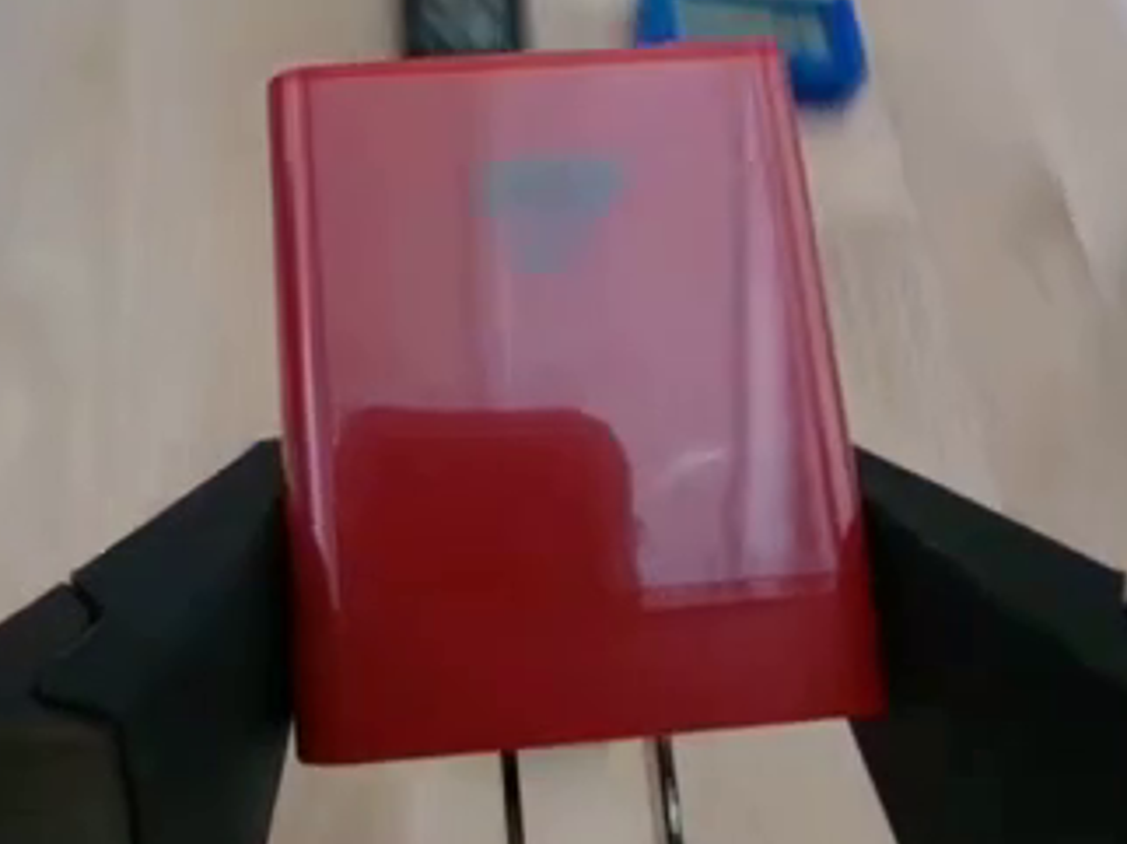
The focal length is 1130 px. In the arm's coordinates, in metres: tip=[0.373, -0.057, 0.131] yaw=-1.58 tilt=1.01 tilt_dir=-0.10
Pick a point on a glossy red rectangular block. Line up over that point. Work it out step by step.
Glossy red rectangular block: at (565, 376)
Where the gripper would land: (558, 480)
Error right in the picture: about -0.006 m
Error up in the picture: about -0.004 m
Picture right, in the arm's axes = (cos(yaw), sin(yaw)) = (cos(-1.58), sin(-1.58)) = (-0.009, -1.000)
Picture up, in the arm's axes = (-sin(yaw), cos(yaw)) = (1.000, -0.009)
Move = error right * picture right + error up * picture up = -0.006 * (-0.009, -1.000) + (-0.004) * (1.000, -0.009) = (-0.004, 0.006) m
Goal = tip + move = (0.373, -0.057) + (-0.004, 0.006) = (0.369, -0.051) m
Distance to move = sqrt((-0.004)^2 + 0.006^2) = 0.007 m
Lined up to begin with (within 0.02 m)? 0.007 < 0.02, so yes
